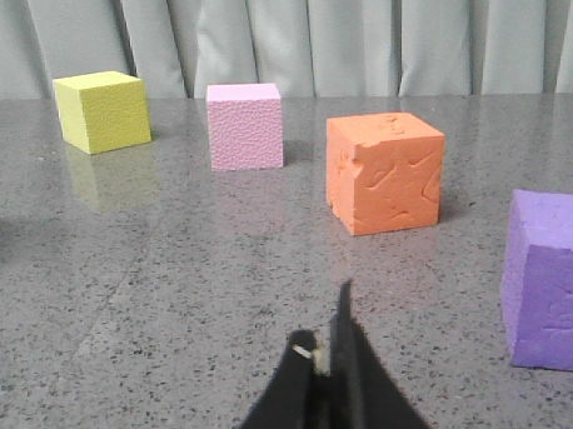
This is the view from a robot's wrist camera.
The range from the camera to the spot at pixel [468, 238] is 38 centimeters.
The distance from the spot at pixel [468, 238] to the spot at pixel [468, 244] is 1 centimeter.
Between the spot at pixel [167, 6] and the spot at pixel [543, 377], the more distant from the lens is the spot at pixel [167, 6].
The depth of the spot at pixel [468, 244] is 37 centimeters.
The vector from the spot at pixel [109, 48] to the spot at pixel [287, 181] has a length of 38 centimeters.
